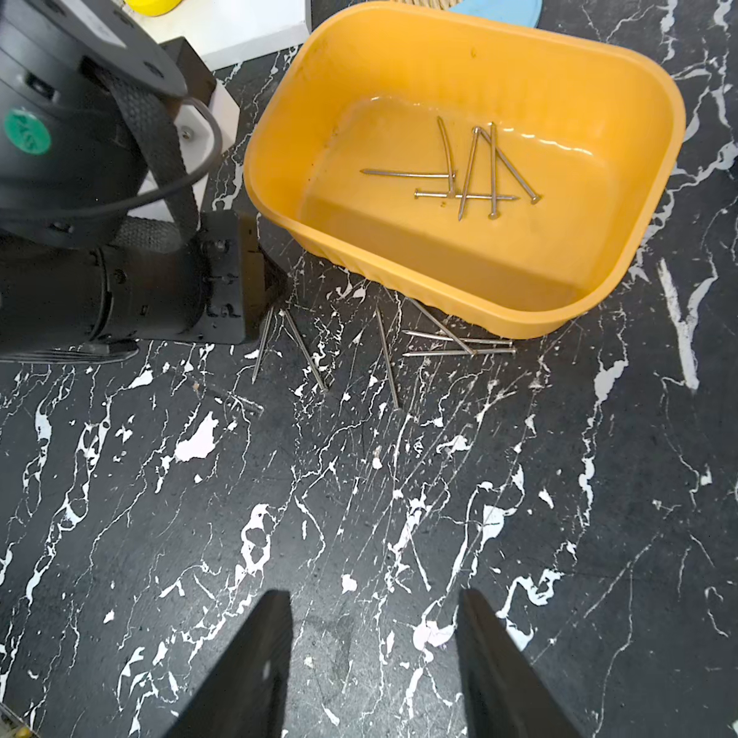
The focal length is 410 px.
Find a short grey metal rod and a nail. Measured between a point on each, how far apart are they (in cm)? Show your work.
Short grey metal rod: pixel (285, 313), depth: about 32.2 cm
Nail: pixel (375, 309), depth: about 30.6 cm
Gap in the image plane: about 7.0 cm
Depth gap = 32.2 - 30.6 = 1.6 cm
Distance = sqrt(gap in the image plane^2 + depth gap^2) = sqrt(7.0^2 + 1.6^2) = 7.2 cm
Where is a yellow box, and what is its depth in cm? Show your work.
Location: (584, 109)
Edge pixels: (286, 73), (645, 227)
Size in pixels = sqrt((645 - 286)^2 + (227 - 73)^2) = 391 px
Actual size: about 24.8 cm
Depth = focal length * actual size / size in pixels = 410 * 24.8 / 391 = 26.0 cm
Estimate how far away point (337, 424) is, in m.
0.29
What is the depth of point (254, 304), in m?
0.24
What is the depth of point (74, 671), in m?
0.29
